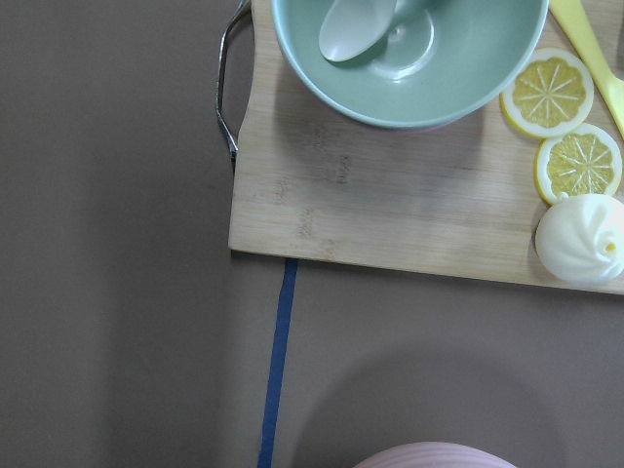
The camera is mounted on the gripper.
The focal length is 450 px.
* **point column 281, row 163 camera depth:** 299 mm
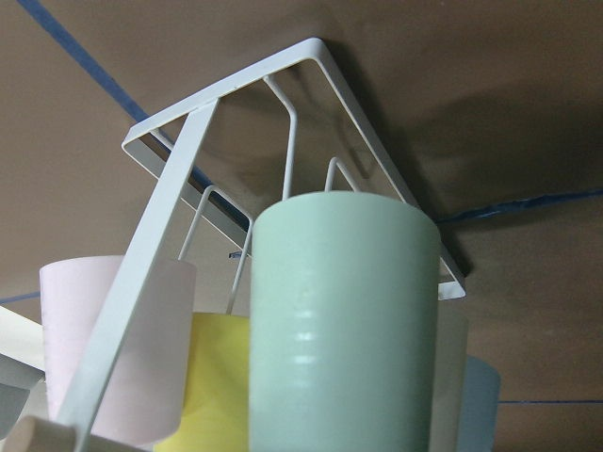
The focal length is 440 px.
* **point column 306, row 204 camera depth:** 149 mm
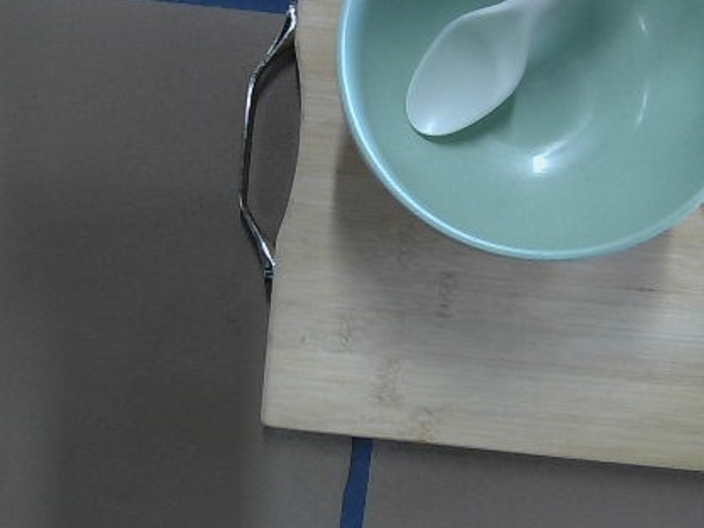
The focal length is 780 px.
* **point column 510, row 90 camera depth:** 286 mm
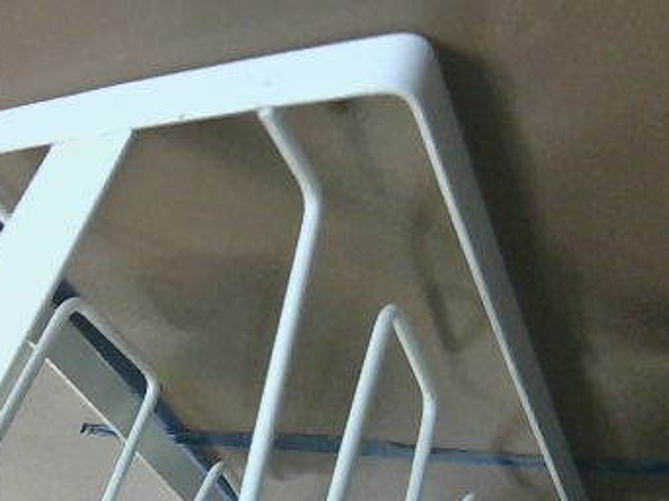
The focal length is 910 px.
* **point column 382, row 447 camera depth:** 274 mm
